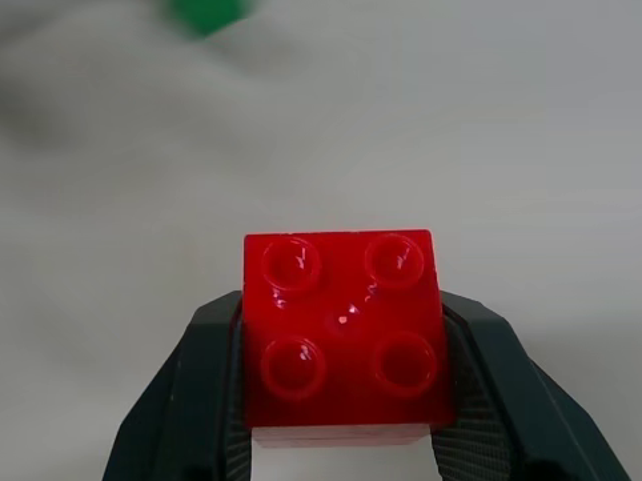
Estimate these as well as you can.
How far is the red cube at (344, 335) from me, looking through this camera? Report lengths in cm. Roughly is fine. The red cube at (344, 335) lies at roughly 8cm from the camera.
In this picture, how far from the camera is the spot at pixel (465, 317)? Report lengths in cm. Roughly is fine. The spot at pixel (465, 317) appears at a camera distance of 8cm.
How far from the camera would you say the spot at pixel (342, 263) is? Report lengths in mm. The z-distance from the camera to the spot at pixel (342, 263) is 83mm.
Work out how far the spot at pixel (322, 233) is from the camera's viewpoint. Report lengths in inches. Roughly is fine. The depth of the spot at pixel (322, 233) is 3in.
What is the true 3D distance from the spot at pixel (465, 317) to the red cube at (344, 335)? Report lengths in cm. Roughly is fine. The real-world distance between the spot at pixel (465, 317) and the red cube at (344, 335) is approximately 2cm.
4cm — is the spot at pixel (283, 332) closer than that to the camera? nope
